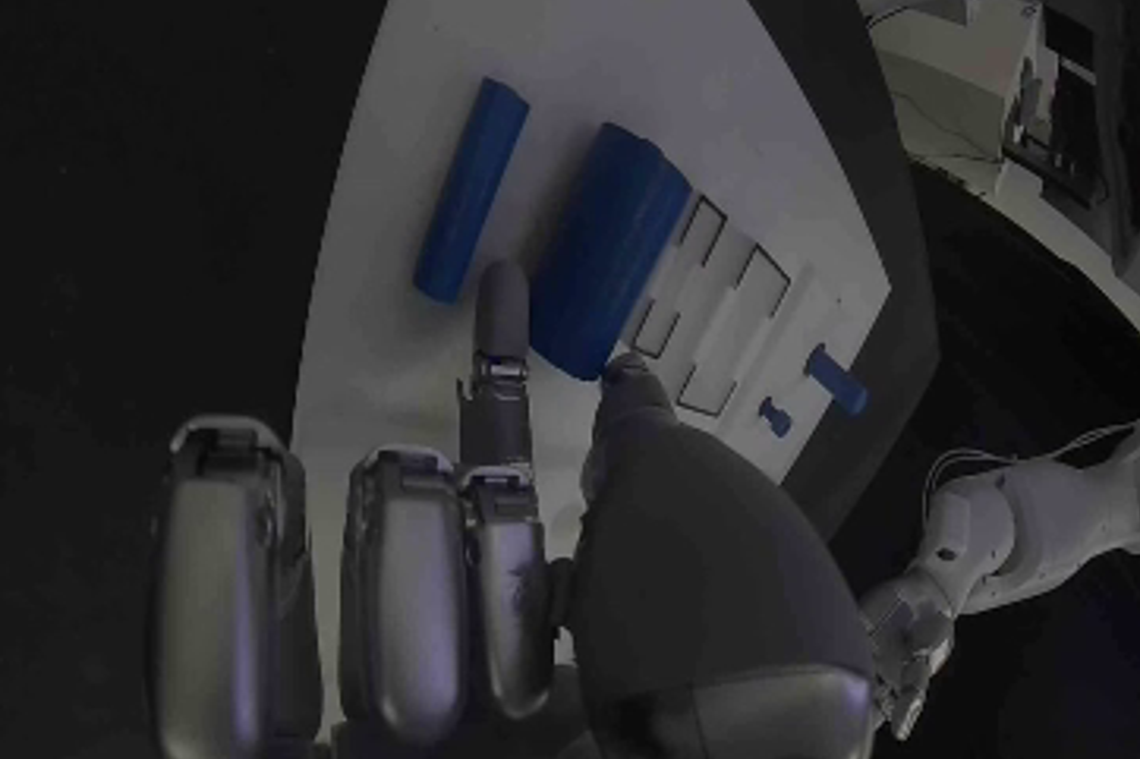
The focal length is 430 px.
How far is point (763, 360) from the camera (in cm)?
23.2
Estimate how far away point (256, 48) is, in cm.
7.8
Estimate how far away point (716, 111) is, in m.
0.145
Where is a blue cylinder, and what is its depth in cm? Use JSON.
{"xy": [628, 203], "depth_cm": 11.5}
